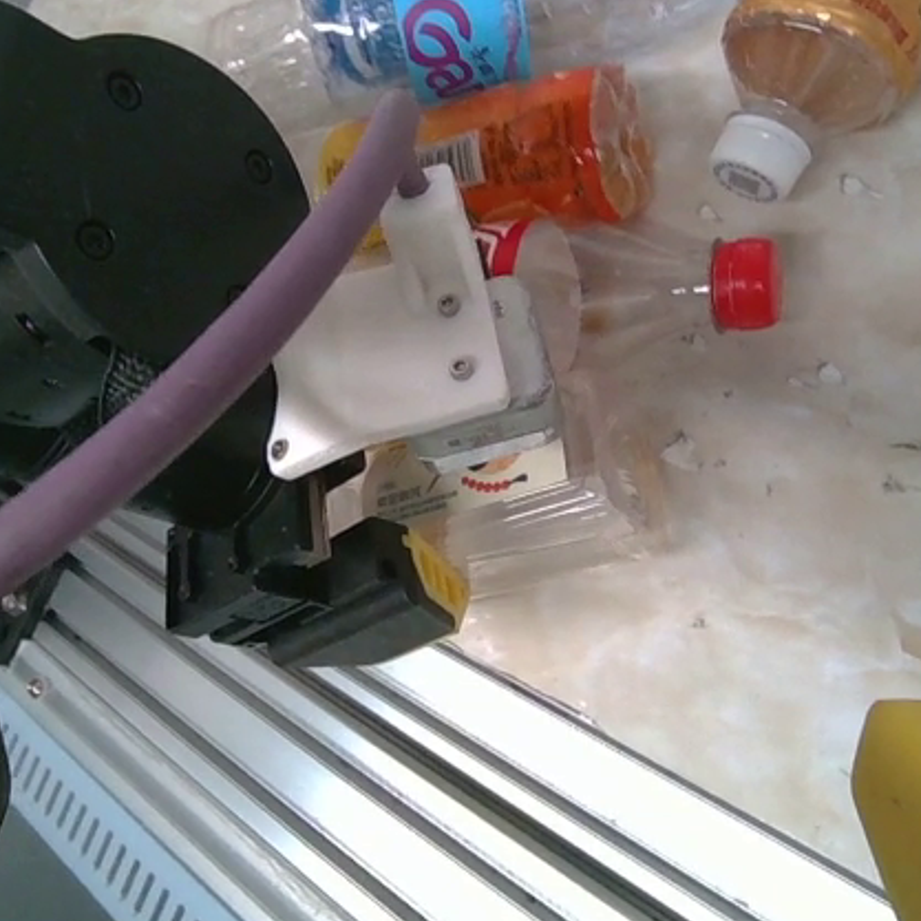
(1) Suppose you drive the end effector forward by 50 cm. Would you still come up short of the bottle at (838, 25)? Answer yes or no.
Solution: No
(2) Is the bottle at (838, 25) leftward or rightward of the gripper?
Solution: Going by the photo, right.
